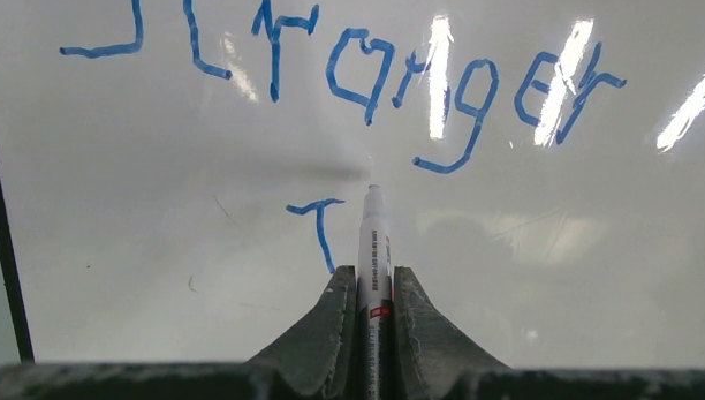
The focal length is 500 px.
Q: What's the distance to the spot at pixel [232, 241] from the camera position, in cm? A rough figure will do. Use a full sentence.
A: The distance between the lens and the spot at pixel [232, 241] is 22 centimeters.
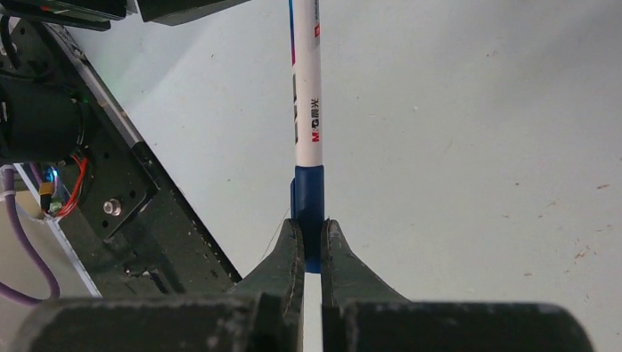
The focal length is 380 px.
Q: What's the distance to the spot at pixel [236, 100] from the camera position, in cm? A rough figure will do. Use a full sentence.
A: The distance between the lens and the spot at pixel [236, 100] is 28 centimeters.
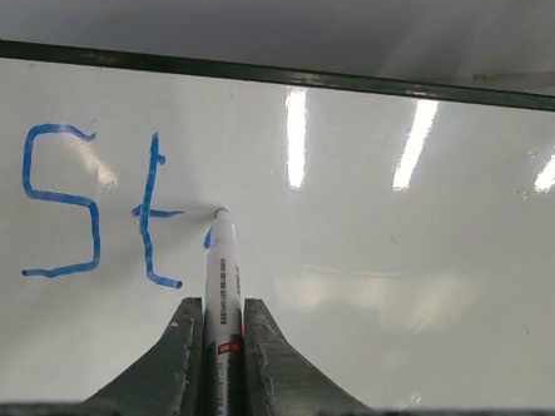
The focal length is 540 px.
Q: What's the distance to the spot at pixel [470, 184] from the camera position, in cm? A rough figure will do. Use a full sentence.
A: The distance between the lens and the spot at pixel [470, 184] is 22 centimeters.
